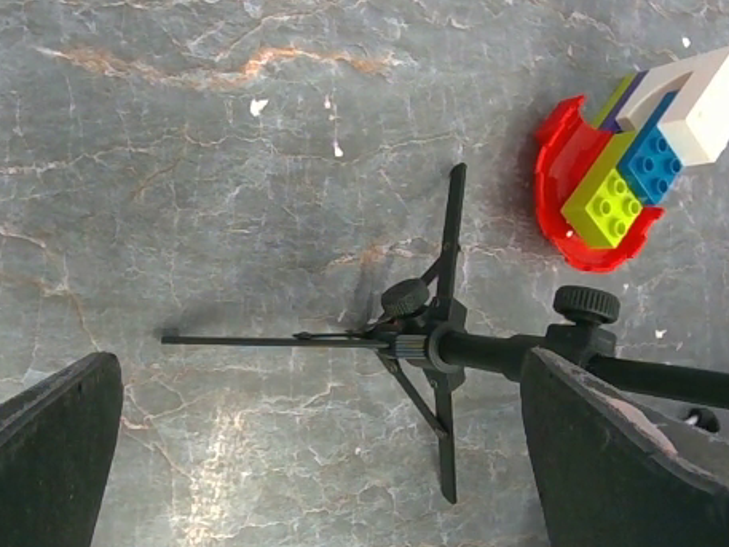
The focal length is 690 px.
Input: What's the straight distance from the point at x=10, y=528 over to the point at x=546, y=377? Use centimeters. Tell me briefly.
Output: I'd say 9.4 cm.
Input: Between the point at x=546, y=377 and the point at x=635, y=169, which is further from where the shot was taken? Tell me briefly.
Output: It would be the point at x=635, y=169.
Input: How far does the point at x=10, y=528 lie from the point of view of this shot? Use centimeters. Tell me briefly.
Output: It's roughly 9.3 cm from the lens.
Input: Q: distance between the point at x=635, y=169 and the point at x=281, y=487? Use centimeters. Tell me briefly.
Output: Close to 25.4 cm.
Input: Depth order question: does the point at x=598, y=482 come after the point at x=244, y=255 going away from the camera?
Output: No
